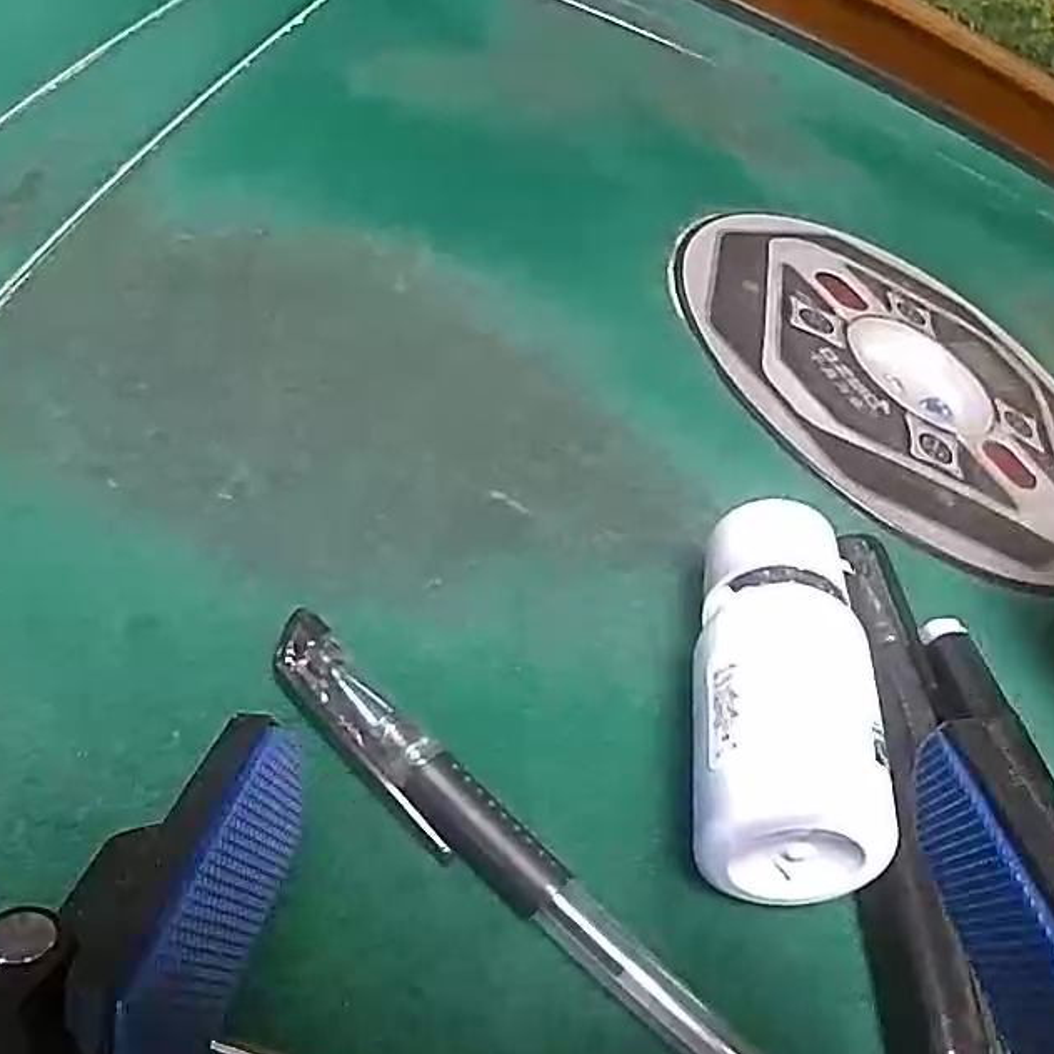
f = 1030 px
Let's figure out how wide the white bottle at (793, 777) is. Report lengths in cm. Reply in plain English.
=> About 3.2 cm, judging by the image.
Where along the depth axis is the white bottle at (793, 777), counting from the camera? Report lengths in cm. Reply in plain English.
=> It's about 15.3 cm away.
